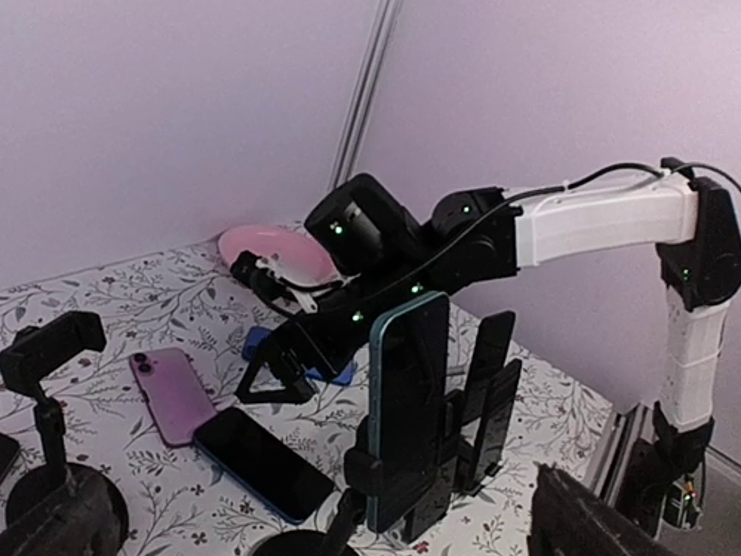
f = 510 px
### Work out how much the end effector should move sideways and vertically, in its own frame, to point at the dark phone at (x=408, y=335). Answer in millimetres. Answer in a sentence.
In the gripper frame, pointing the fingers straight at the dark phone at (x=408, y=335) calls for a shift of 46 mm to the right and 68 mm down.

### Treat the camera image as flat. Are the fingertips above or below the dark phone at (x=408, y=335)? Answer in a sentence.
The fingertips appear below the dark phone at (x=408, y=335) in the camera image.

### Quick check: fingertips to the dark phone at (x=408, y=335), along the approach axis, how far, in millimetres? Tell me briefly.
Still 155 mm.

